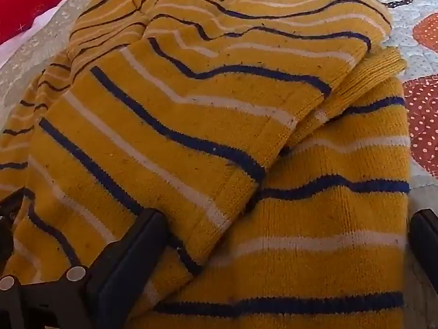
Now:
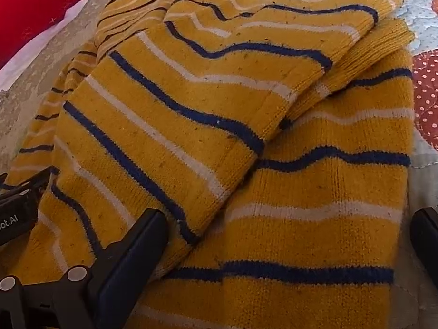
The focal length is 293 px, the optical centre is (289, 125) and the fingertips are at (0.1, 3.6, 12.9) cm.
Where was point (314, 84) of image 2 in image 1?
[313, 111]
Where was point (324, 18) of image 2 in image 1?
[317, 44]
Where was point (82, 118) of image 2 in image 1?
[63, 139]
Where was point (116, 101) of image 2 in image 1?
[98, 121]
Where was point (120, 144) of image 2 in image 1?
[110, 172]
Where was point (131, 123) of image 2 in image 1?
[118, 147]
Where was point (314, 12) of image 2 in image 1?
[305, 37]
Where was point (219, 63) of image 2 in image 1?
[208, 84]
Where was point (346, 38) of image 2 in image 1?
[344, 65]
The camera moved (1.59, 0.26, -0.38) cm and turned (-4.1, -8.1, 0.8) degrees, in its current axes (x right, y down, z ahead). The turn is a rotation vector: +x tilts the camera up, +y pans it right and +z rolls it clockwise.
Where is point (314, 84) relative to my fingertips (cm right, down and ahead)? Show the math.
Match in image 1: (313, 111)
Lens distortion: small
With the camera's turn undone = (313, 111) rotated by (4.1, 8.1, -0.8) degrees = (355, 89)
Parallax in x = 355 - 314 = 41 px
Pixels from centre = 355 - 289 = 66 px
Depth = (focal length * move right - pixels from centre * move ahead) / parallax = (293 * 1.59 - 66 * (-0.38)) / 41 = (465.87 - (-25.08)) / 41 = 490.95 / 41 = 12.0 cm
Right of the camera = (x - centre x) * depth / focal length = (314 - 289) * 12.0 / 293 = 1.0 cm
Down from the camera = (y - centre y) * depth / focal length = (84 - 125) * 12.0 / 293 = -1.7 cm
From the fingertips = (right, down, depth) - fingertips = (1.0, -1.7, 12.0) - (0.1, 3.6, 12.9) = (0.9, -5.3, -0.9) cm
Is that point where the fingertips would close? no
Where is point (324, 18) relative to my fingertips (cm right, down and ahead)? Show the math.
Match in image 1: (317, 44)
Lens distortion: small
With the camera's turn undone = (317, 44) rotated by (4.1, 8.1, -0.8) degrees = (359, 18)
Parallax in x = 359 - 324 = 35 px
Pixels from centre = 359 - 289 = 70 px
Depth = (focal length * move right - pixels from centre * move ahead) / parallax = (293 * 1.59 - 70 * (-0.38)) / 35 = (465.87 - (-26.6)) / 35 = 492.47 / 35 = 14.1 cm
Right of the camera ≈ 1.8 cm
Down from the camera ≈ -5.4 cm
From the fingertips = (right, down, depth) - fingertips = (1.8, -5.4, 14.1) - (0.1, 3.6, 12.9) = (1.7, -9.0, 1.2) cm
Is that point where the fingertips would close? no
